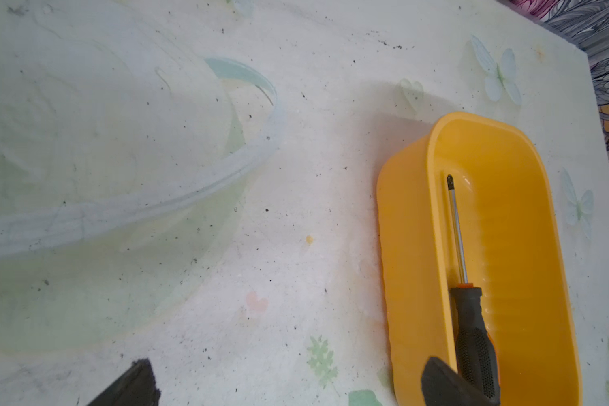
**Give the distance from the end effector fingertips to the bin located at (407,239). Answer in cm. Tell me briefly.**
14.2 centimetres.

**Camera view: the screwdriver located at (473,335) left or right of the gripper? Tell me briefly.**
Easy: right.

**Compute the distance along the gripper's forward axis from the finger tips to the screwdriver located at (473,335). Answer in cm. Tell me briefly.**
Roughly 11.1 centimetres ahead of the tips.

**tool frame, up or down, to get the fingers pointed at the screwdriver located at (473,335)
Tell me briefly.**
It's down.

